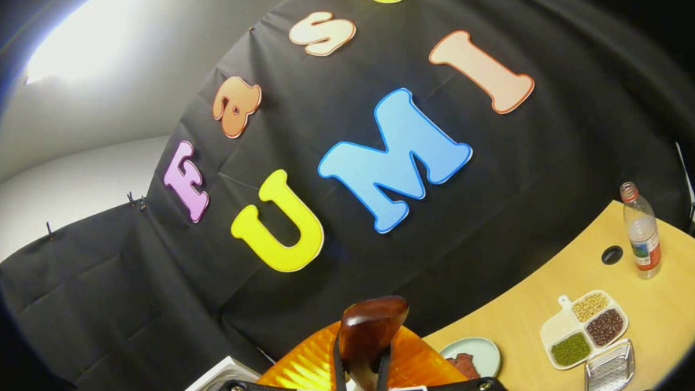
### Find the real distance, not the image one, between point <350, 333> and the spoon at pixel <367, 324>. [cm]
0.8 centimetres

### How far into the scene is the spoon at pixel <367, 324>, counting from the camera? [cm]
8.0 centimetres

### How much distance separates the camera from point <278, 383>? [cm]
6.3 centimetres

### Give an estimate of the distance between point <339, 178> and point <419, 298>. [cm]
47.6 centimetres

